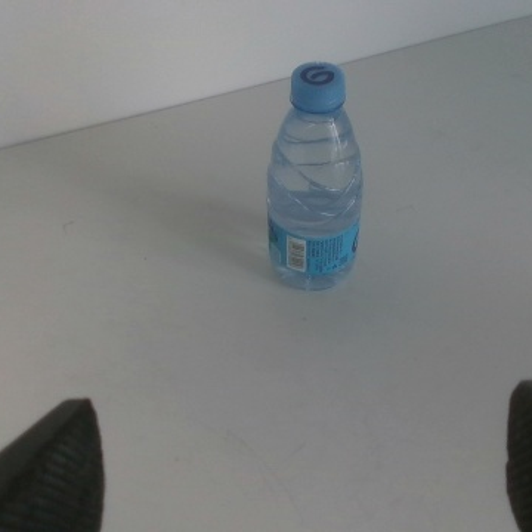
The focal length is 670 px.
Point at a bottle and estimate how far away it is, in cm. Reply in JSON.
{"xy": [315, 194], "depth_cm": 41.3}
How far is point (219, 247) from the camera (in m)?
0.515
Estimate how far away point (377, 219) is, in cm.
53.5
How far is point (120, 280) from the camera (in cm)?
49.1
